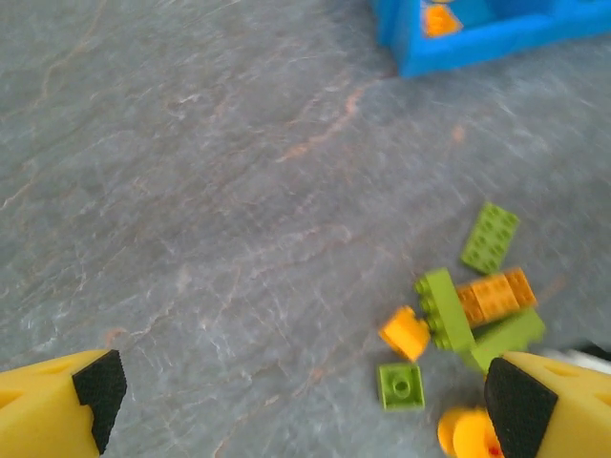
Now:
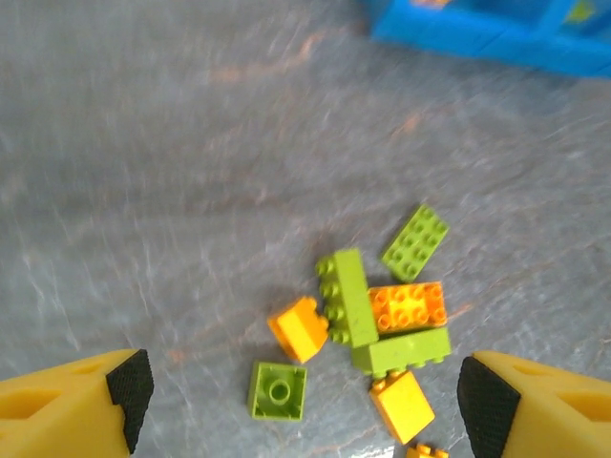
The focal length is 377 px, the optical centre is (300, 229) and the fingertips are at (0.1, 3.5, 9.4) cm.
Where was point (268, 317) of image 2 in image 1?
[378, 330]
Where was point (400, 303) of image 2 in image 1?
[488, 297]
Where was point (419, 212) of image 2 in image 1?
[486, 211]
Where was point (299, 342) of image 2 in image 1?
[407, 345]
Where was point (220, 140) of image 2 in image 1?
[305, 204]
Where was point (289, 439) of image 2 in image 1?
[421, 424]
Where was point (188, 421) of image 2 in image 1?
[338, 420]
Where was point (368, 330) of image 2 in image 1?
[463, 332]
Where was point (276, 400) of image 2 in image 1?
[400, 394]
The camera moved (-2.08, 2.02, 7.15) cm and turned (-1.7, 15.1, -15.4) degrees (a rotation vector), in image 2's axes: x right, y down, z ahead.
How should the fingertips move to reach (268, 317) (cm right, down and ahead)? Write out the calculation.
Same point in image 1: (378, 330)
Lens distortion: small
Corrected for the turn = (378, 330) rotated by (1.7, -15.1, 15.4) degrees = (251, 321)
Parallax in x = 251 − 268 = -17 px
Pixels from centre = 251 − 300 = -49 px
Depth = (focal length × move right − pixels from centre × move ahead) / parallax = (377 × (-2.08) − (-49) × 7.15) / (-17) = (-784.16 − (-350.35)) / (-17) = -433.81 / (-17) = 25.5 cm
Right of the camera = (x − centre x) × depth / focal length = (268 − 300) × 25.5 / 377 = -2.2 cm
Down from the camera = (y − centre y) × depth / focal length = (317 − 229) × 25.5 / 377 = 6.0 cm
Offset = (right, down, depth) − fingertips = (-2.2, 6.0, 25.5) − (0.1, 3.5, 9.4) = (-2.3, 2.5, 16.1) cm
Between the fingers? no
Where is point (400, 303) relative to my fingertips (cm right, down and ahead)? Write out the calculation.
Same point in image 1: (488, 297)
Lens distortion: small
Corrected for the turn = (488, 297) rotated by (1.7, -15.1, 15.4) degrees = (356, 311)
Parallax in x = 356 − 400 = -44 px
Pixels from centre = 356 − 300 = 56 px
Depth = (focal length × move right − pixels from centre × move ahead) / parallax = (377 × (-2.08) − 56 × 7.15) / (-44) = (-784.16 − 400.4) / (-44) = -1184.56 / (-44) = 26.9 cm
Right of the camera = (x − centre x) × depth / focal length = (400 − 300) × 26.9 / 377 = 7.1 cm
Down from the camera = (y − centre y) × depth / focal length = (303 − 229) × 26.9 / 377 = 5.3 cm
Offset = (right, down, depth) − fingertips = (7.1, 5.3, 26.9) − (0.1, 3.5, 9.4) = (7.0, 1.8, 17.5) cm
Between the fingers? no
